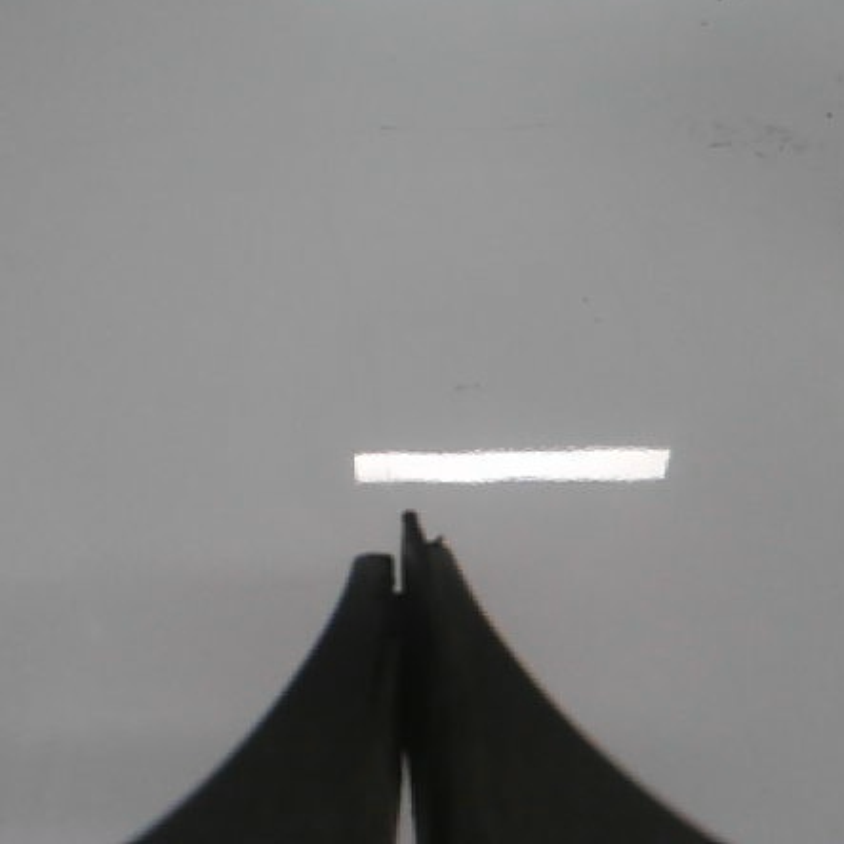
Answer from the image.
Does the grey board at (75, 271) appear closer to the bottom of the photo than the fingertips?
No.

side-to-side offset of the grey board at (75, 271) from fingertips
12.1 centimetres left.

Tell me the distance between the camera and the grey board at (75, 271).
34.6 centimetres.

